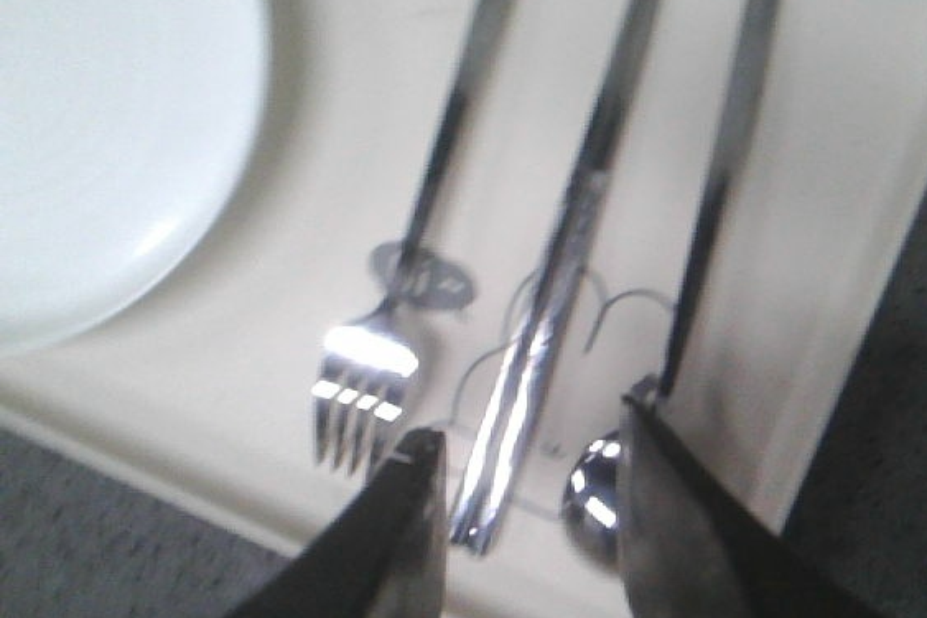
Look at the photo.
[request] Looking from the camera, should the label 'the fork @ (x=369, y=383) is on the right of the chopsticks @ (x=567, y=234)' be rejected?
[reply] Yes
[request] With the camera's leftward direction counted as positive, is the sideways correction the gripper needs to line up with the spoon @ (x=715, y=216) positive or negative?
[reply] Negative
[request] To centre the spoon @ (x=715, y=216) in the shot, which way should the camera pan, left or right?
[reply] Right
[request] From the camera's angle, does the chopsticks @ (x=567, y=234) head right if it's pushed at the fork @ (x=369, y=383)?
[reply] No
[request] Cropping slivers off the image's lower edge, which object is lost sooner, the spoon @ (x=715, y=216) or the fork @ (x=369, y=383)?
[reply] The fork
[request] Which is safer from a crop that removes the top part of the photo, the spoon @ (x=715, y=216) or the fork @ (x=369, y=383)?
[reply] The fork
